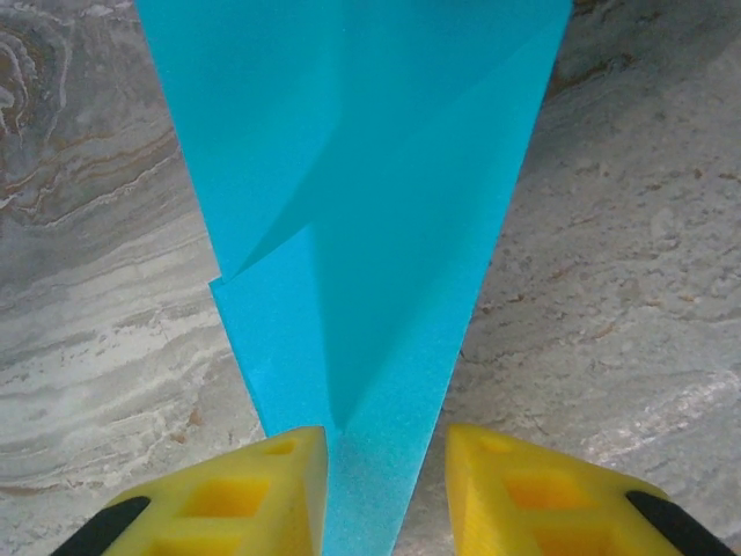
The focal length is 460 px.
| wrist-cam gripper alignment to the paper plane seen at (371, 209) | left: 3 mm and up: 40 mm |
| fingers to the paper plane seen at (371, 209) forward along the gripper's axis | 37 mm |
